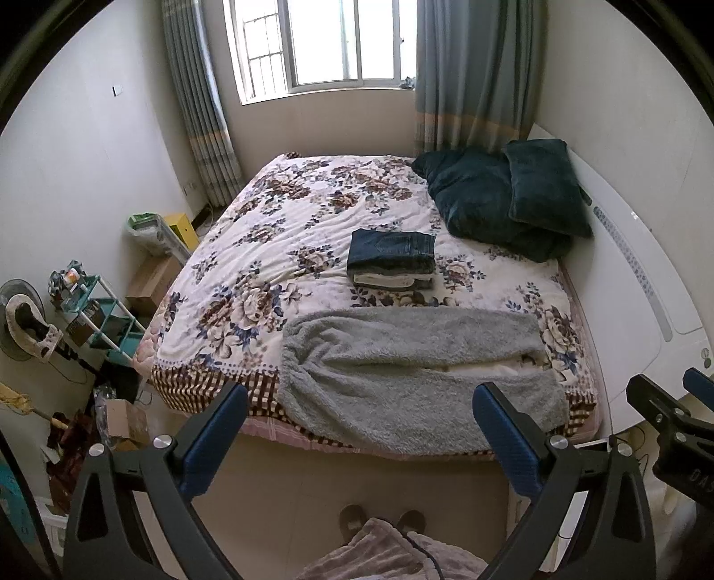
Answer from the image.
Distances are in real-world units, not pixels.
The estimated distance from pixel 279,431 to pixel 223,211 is two hundred thirty-two centimetres.
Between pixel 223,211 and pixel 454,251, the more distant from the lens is pixel 223,211.
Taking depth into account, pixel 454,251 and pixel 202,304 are one hundred three centimetres apart.
